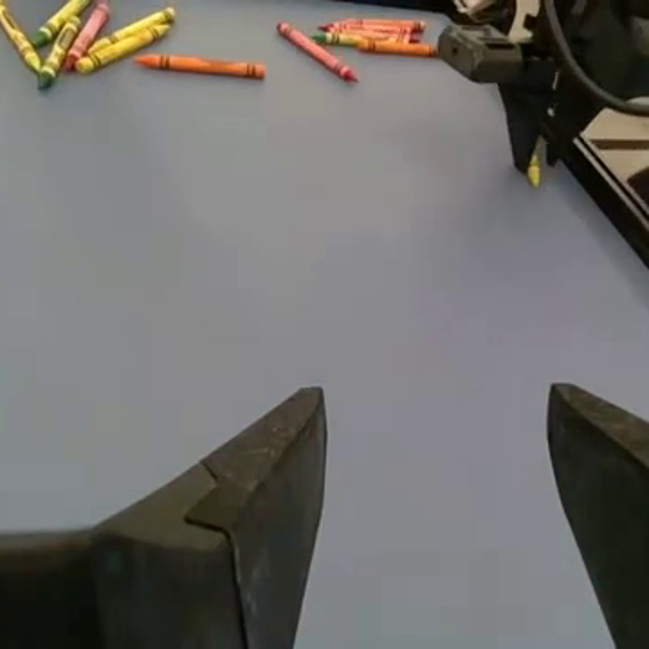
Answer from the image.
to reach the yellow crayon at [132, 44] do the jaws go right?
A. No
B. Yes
A
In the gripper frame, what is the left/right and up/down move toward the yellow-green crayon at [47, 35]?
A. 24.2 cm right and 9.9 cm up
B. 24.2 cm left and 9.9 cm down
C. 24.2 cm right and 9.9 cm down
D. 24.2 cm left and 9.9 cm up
D
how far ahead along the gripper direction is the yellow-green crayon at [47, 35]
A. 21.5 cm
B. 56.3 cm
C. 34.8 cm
C
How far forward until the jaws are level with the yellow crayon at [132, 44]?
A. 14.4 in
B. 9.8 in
A
